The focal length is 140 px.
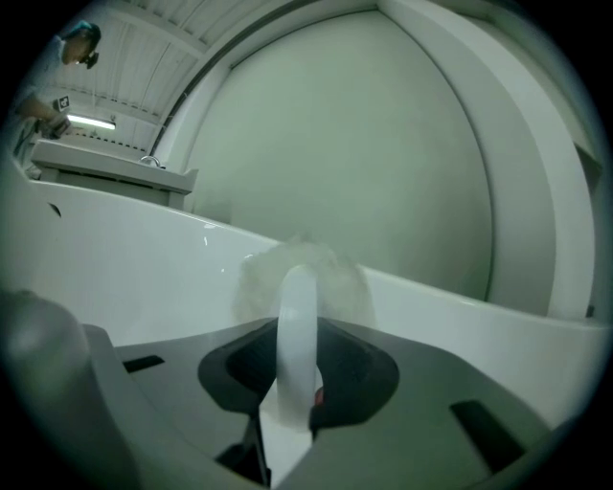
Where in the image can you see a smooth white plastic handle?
[296,316]

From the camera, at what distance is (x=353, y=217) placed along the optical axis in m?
0.33

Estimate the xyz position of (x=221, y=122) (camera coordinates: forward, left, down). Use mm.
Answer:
(682, 535, -799)

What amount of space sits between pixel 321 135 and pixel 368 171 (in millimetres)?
194

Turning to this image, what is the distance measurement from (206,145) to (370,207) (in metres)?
1.08

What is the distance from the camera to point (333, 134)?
0.35m

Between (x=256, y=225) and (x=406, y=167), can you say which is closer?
(x=406, y=167)

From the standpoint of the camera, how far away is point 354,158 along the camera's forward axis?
12.94 inches

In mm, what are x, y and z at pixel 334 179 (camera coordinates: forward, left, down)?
(350, -78, -175)

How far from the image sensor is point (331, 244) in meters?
0.35

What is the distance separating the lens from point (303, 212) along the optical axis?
1.264 feet

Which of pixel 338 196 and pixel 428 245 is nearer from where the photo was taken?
pixel 428 245

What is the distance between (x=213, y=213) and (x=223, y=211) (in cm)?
8.8

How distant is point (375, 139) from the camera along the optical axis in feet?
1.00

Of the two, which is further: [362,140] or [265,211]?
[265,211]

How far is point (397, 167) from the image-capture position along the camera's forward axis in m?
0.28

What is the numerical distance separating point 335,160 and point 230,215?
42.2 centimetres

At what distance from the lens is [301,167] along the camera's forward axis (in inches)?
15.51
